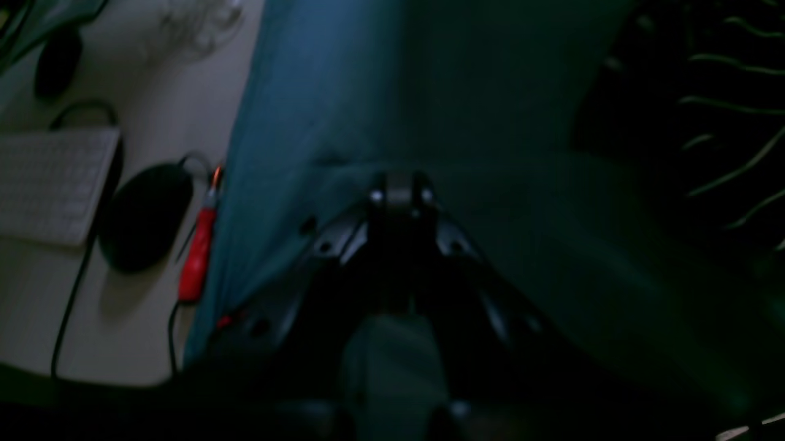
Operator: Ignore everything else; how wide is the dark mouse?
Robot: 6.6 cm.
Operator: So how long's the dark mouse?
Robot: 10.9 cm.
Operator: Which is closer to where the photo was taken from, the dark mouse or the white keyboard?
Robot: The dark mouse.
Operator: The white keyboard located at (54, 184) and the dark mouse located at (144, 214): distance?
Robot: 15.5 cm.
